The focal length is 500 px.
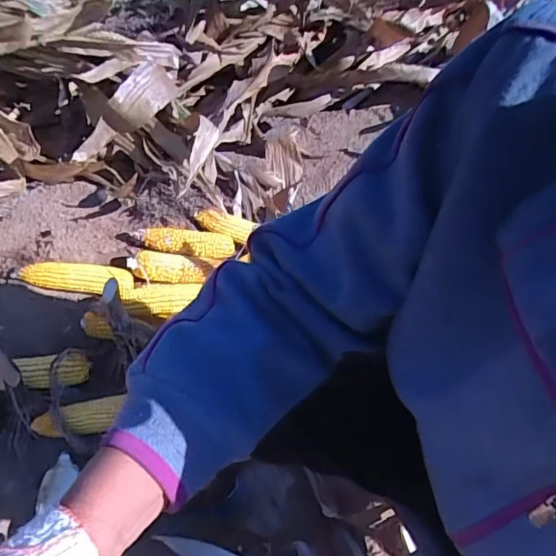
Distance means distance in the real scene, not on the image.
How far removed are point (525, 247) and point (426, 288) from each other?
65 mm

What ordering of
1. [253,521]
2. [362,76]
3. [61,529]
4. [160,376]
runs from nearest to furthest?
[61,529]
[160,376]
[253,521]
[362,76]

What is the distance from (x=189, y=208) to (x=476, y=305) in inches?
31.36

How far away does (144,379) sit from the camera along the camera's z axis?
1.012 ft

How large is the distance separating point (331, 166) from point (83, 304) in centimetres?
63.2

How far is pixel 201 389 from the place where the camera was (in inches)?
12.03

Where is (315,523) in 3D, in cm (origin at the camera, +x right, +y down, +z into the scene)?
(5.5, 36.3, 73.6)

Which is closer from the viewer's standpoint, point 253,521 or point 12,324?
point 253,521

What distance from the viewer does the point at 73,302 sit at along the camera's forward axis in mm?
879

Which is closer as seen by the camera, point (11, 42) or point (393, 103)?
point (11, 42)

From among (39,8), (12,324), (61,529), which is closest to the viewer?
(61,529)

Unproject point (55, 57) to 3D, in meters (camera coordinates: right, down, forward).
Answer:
(-0.496, -0.491, 1.109)

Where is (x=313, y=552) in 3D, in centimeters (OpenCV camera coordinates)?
(5.0, 39.4, 71.4)

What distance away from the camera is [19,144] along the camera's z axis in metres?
1.148

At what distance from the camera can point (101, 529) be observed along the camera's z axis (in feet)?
0.818

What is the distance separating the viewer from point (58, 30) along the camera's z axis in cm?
77.6

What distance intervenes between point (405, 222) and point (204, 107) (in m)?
1.120

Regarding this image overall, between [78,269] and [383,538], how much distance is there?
0.653m

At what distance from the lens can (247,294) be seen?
0.339 meters

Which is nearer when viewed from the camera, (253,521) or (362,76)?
(253,521)

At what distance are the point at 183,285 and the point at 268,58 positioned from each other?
705mm

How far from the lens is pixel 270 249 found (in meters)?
0.346

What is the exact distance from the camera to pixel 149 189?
1.018 meters
